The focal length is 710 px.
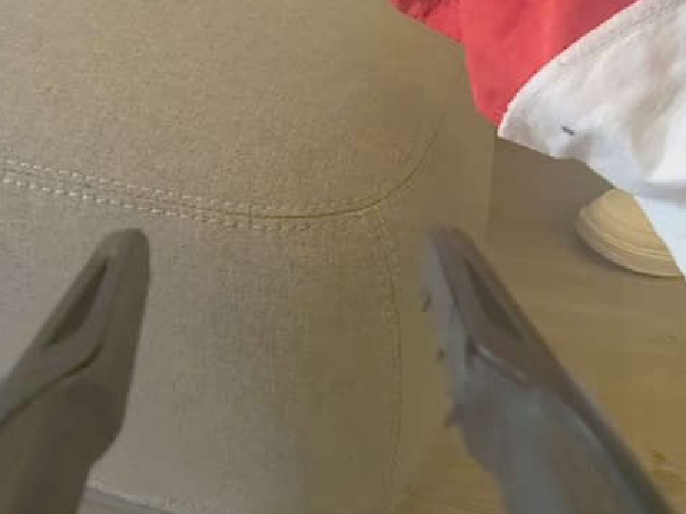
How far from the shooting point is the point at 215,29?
1.222 ft

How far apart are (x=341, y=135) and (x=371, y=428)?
0.502ft

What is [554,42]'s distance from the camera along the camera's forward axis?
198mm

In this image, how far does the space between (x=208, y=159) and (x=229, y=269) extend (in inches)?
2.05

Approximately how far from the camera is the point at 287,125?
33.5 cm

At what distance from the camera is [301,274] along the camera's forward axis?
32.1 centimetres

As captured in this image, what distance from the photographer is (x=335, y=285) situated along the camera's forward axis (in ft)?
1.07

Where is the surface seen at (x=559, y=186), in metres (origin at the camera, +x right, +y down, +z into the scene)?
(0.280, -0.093, 0.930)

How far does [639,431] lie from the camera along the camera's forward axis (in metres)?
0.67

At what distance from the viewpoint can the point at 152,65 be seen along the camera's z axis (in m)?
0.35

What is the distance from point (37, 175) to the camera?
0.32 m

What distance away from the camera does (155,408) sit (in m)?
0.37

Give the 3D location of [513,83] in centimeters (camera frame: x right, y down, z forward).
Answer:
(5.3, -5.4, 21.7)

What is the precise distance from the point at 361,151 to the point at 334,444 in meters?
0.15

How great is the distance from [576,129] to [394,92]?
0.572 ft

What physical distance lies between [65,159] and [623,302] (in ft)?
2.11

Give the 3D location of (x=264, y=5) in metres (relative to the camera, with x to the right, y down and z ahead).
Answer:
(-0.046, -0.146, 0.391)

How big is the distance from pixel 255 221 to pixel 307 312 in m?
0.05
